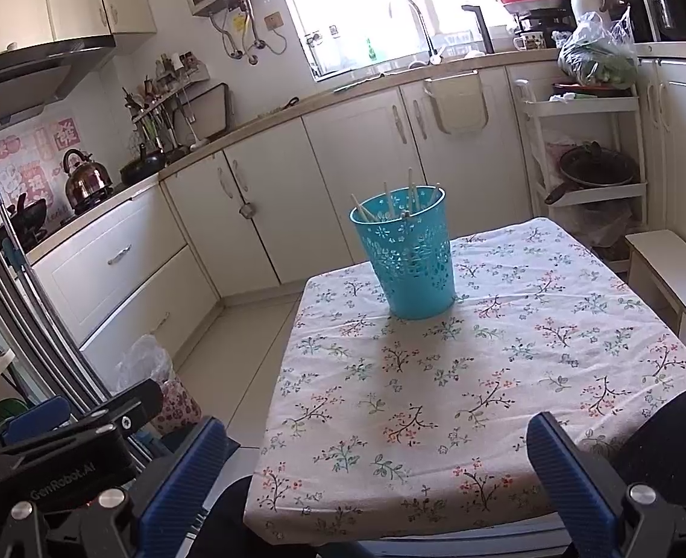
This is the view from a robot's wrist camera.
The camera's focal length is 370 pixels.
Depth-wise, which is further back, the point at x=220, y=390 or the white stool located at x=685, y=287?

point at x=220, y=390

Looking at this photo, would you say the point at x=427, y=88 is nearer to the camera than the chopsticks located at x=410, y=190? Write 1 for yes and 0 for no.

0

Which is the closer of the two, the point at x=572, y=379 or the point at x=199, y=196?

point at x=572, y=379

